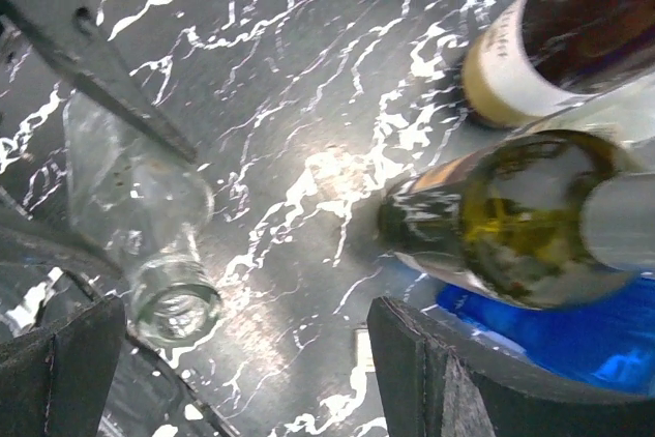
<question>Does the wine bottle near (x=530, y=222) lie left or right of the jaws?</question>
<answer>Right.</answer>
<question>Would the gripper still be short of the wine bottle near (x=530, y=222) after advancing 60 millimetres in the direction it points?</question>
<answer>No.</answer>
